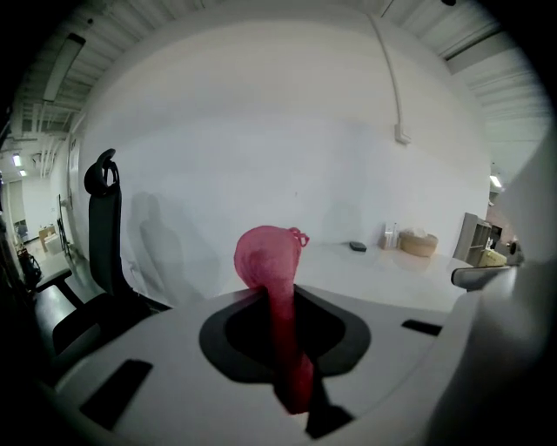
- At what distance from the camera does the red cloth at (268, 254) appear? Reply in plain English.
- Somewhere near 10.8 cm.
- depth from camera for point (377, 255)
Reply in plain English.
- Estimated at 47.8 cm.
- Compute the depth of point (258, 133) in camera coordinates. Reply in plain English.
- Point (258, 133) sits about 47.6 cm away.
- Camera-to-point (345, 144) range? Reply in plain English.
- 47.6 cm from the camera.
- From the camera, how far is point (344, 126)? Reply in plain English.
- That's 45.6 cm.
